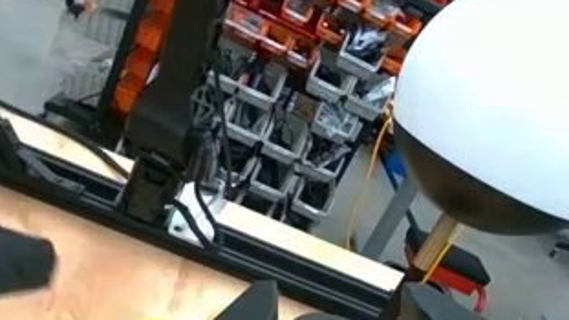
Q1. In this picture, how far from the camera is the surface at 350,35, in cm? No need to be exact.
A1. 217 cm

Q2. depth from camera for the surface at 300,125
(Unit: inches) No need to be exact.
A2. 90 in

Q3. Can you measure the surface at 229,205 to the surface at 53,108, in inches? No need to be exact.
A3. 85 in

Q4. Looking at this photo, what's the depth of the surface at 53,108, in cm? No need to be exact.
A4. 269 cm

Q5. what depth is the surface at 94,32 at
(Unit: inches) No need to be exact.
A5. 114 in

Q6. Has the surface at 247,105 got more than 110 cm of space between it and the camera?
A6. Yes

